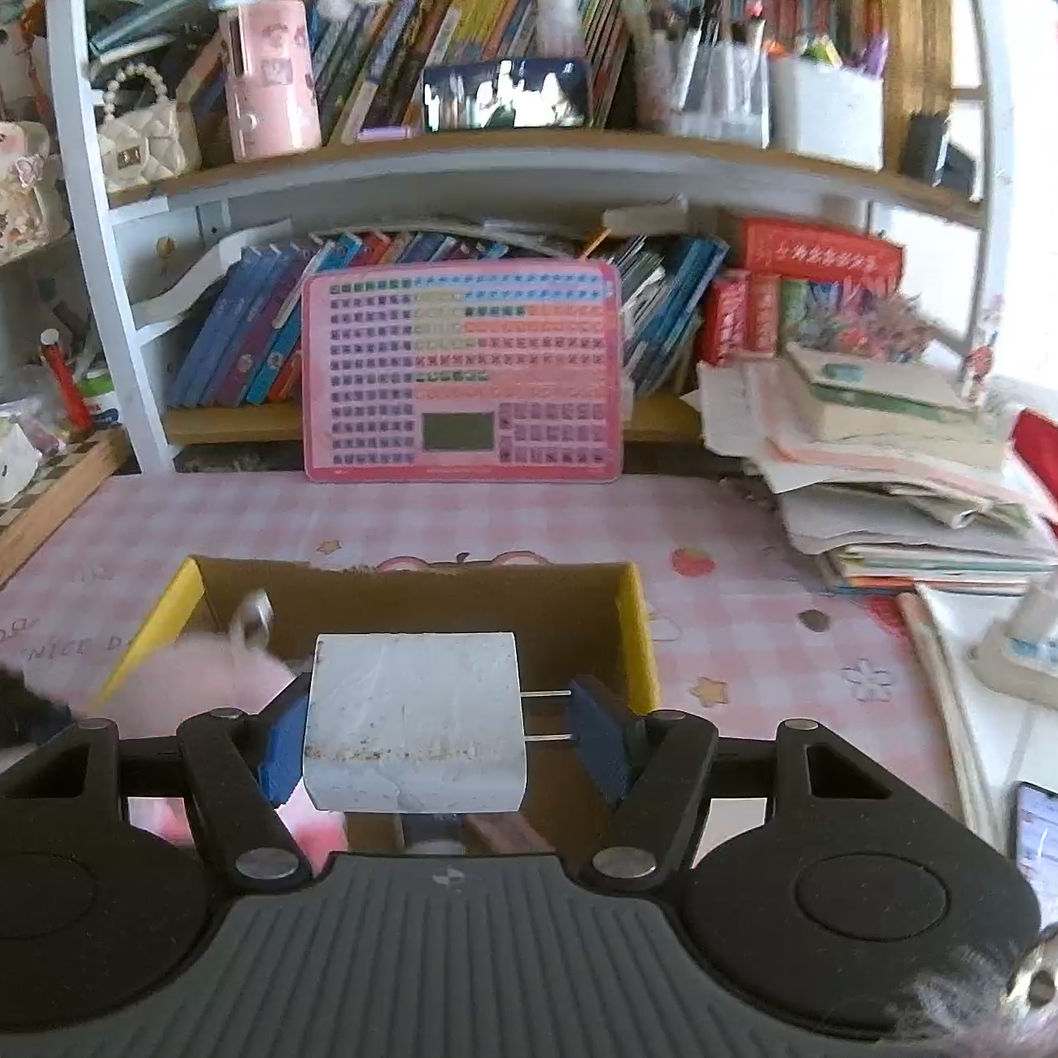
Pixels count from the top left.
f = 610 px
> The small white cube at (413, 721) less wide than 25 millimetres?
no
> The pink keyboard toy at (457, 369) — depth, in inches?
Roughly 22.5 inches.
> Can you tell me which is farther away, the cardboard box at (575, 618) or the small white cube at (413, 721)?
The cardboard box, by depth.
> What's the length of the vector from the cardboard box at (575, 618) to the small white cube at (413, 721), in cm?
It comes to 20.1 centimetres.
